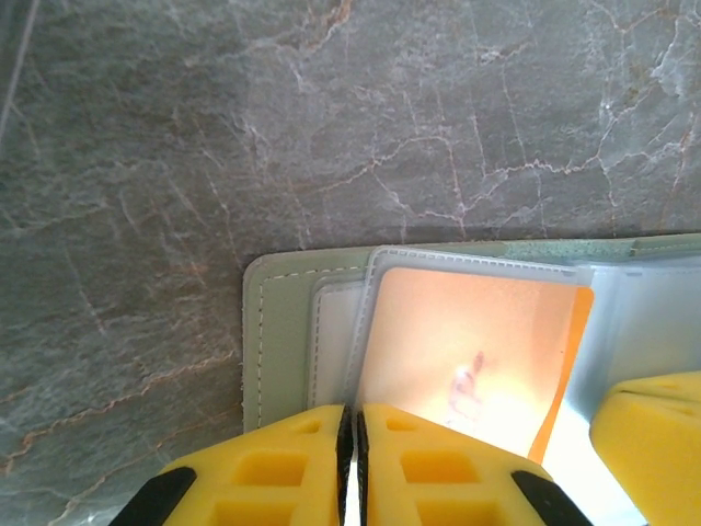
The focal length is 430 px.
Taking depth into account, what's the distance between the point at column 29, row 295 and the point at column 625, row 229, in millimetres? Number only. 135
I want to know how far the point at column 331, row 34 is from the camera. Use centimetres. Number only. 7.1
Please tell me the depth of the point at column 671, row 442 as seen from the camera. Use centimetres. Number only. 9.1
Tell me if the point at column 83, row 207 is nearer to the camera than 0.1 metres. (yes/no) Yes
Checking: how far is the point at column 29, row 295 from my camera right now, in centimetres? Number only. 6.6
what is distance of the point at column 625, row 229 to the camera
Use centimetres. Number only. 11.6
